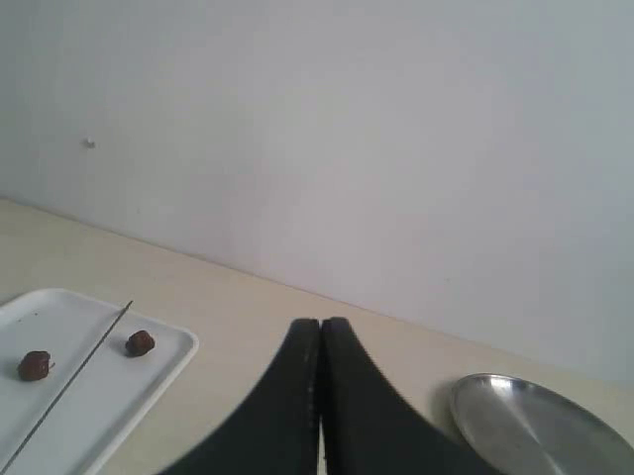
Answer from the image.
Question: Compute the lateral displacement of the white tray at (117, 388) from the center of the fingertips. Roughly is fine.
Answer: 17 centimeters left, roughly.

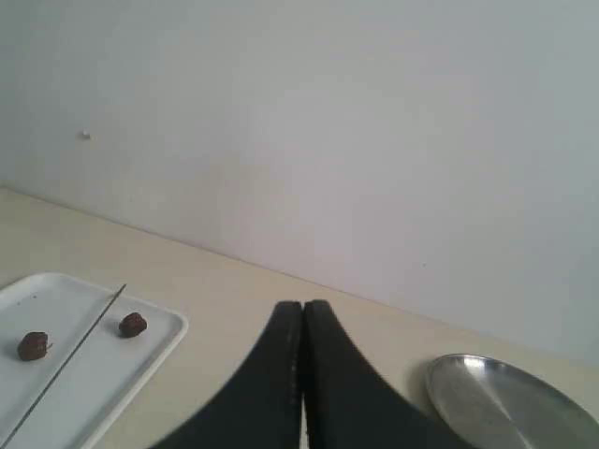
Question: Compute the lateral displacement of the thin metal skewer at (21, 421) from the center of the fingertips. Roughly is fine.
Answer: 21 centimeters left, roughly.

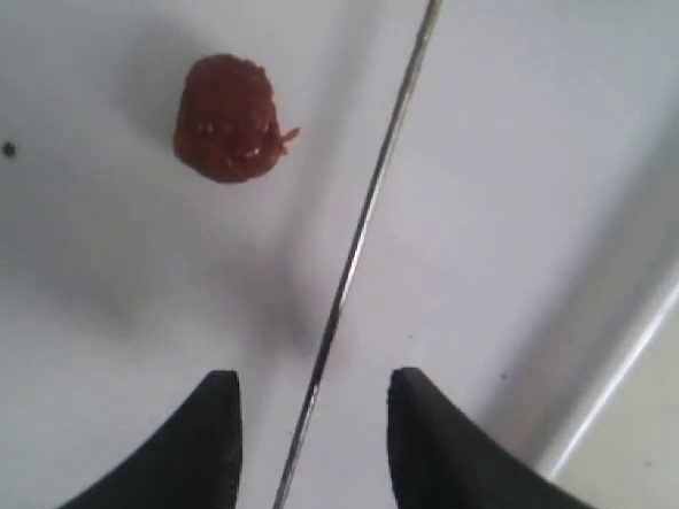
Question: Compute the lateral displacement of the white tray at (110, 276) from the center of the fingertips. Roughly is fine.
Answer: 5 centimeters left, roughly.

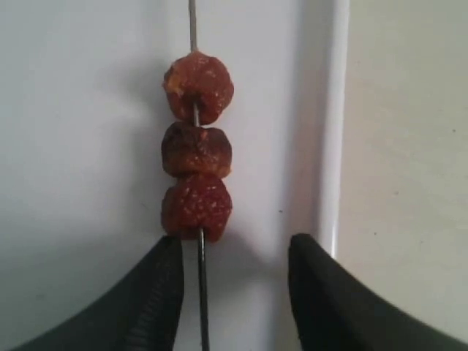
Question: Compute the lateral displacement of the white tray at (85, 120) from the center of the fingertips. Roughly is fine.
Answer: 6 centimeters left, roughly.

